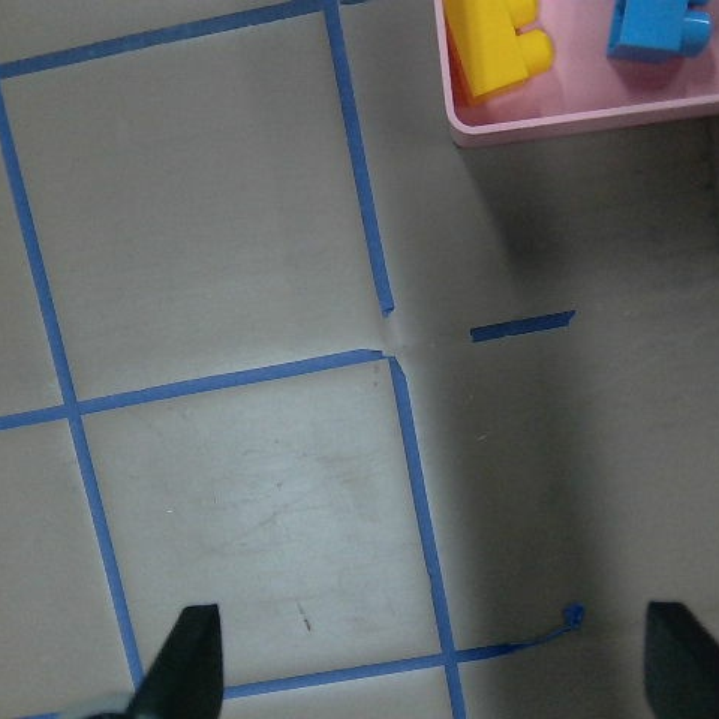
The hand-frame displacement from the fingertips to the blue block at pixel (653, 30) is 15 cm right, 23 cm up and 29 cm forward.
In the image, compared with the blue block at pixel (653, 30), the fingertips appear lower.
